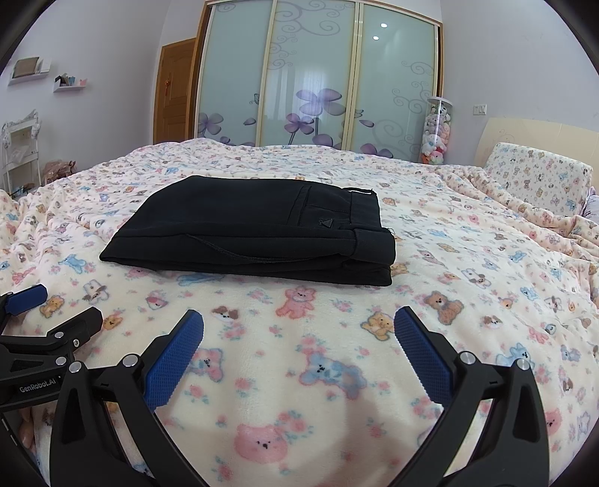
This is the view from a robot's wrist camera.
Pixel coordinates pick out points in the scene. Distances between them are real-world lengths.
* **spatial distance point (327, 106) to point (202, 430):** 7.6 ft
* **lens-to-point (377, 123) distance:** 6.3 ft
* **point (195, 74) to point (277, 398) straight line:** 9.1 ft
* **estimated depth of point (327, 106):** 6.2 ft
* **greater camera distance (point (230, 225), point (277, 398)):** Point (230, 225)
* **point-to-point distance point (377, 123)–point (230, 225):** 7.2 ft
